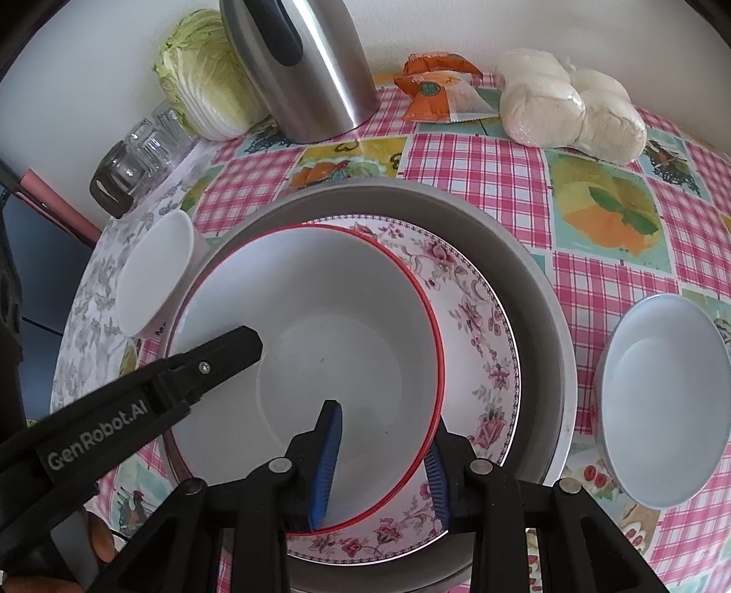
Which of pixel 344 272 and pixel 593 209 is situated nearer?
pixel 344 272

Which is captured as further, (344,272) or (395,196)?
(395,196)

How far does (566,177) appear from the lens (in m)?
0.202

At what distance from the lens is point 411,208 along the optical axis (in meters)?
0.160

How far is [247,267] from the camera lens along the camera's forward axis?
12.8cm

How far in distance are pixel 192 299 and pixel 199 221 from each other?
23.9 centimetres

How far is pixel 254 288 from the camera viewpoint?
13.5 cm

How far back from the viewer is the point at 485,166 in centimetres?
22.5

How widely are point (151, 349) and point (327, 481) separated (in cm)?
27.4

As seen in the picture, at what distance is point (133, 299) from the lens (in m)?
0.222

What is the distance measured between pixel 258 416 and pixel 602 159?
1.144 feet

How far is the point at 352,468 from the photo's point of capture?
0.121 meters

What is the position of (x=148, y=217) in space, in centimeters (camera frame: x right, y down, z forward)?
(-33.8, -13.4, 37.2)

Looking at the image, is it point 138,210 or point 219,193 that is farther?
point 138,210

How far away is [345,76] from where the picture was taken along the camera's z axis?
249 mm

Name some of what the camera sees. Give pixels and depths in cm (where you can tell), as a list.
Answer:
- steel basin (542, 298): 12.0 cm
- pale round bowl (665, 401)

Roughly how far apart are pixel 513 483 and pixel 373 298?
0.295 ft

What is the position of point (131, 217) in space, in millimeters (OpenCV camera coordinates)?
(-400, -148, 390)
